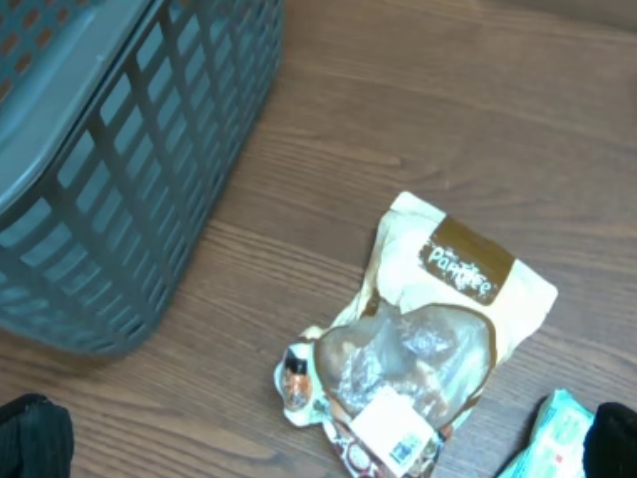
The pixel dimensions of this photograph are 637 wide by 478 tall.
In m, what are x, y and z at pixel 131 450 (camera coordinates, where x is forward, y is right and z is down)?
(0.407, -0.138, 0.157)

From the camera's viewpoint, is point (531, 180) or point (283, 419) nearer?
point (283, 419)

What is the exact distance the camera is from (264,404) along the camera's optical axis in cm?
41.9

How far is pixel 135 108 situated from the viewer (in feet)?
0.938

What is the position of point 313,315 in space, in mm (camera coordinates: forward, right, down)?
(451, -4, 63)

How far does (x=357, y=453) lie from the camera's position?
0.377 meters

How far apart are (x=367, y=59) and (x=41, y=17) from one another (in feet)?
1.100

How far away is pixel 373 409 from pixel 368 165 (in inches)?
9.25

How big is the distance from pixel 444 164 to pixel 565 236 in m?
0.127

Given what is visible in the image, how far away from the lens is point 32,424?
0.290 feet

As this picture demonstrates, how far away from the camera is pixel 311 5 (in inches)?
24.79

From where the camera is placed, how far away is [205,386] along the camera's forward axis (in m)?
0.427

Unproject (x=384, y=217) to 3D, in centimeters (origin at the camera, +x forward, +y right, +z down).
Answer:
(47.3, 5.7, -1.8)

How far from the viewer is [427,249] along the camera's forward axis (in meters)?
0.444

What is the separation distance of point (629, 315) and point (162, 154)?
387mm

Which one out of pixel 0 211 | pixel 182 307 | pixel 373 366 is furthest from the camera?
pixel 182 307

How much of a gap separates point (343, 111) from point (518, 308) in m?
0.257

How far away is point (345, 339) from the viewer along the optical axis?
406 mm

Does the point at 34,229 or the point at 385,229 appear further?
the point at 385,229

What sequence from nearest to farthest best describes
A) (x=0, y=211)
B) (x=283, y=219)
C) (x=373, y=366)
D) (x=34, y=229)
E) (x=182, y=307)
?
1. (x=0, y=211)
2. (x=34, y=229)
3. (x=373, y=366)
4. (x=182, y=307)
5. (x=283, y=219)

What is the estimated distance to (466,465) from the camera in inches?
15.59

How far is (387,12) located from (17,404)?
2.029 ft

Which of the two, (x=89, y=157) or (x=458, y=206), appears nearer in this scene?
(x=89, y=157)
